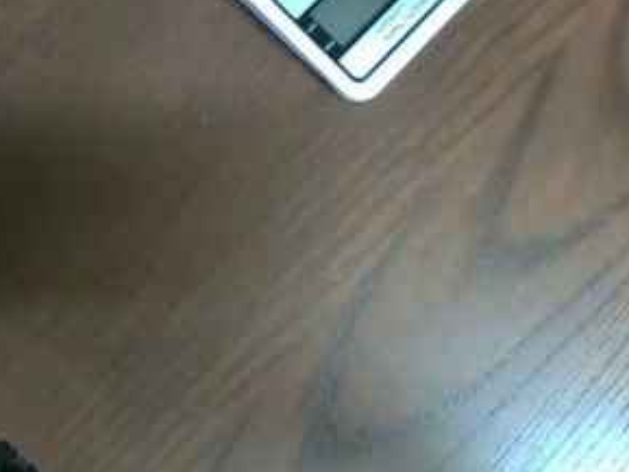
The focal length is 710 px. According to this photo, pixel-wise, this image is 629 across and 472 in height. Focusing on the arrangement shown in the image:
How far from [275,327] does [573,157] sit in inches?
6.17

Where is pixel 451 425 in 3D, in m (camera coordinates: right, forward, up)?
(0.060, 0.302, -0.082)

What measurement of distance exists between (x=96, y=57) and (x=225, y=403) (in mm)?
159

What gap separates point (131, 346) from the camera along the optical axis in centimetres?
30.2

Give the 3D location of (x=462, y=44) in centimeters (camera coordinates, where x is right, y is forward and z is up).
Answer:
(6.9, 32.3, 8.9)

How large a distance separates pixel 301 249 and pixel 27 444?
13.7 cm

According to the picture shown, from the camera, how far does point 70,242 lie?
30.6cm

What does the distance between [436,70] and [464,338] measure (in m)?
0.12

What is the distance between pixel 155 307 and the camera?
30.4cm

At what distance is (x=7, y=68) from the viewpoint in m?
0.31

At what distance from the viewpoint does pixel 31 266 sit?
30.4 cm

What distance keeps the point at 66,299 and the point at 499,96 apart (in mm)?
209

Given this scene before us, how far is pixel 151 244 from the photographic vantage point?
307 millimetres

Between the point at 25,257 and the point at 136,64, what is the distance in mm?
95

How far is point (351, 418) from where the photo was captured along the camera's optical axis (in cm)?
30.1

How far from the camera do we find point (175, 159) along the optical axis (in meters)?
0.31

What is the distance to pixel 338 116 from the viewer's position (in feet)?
1.04

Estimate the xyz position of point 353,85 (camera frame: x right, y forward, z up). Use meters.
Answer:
(0.017, 0.304, 0.064)
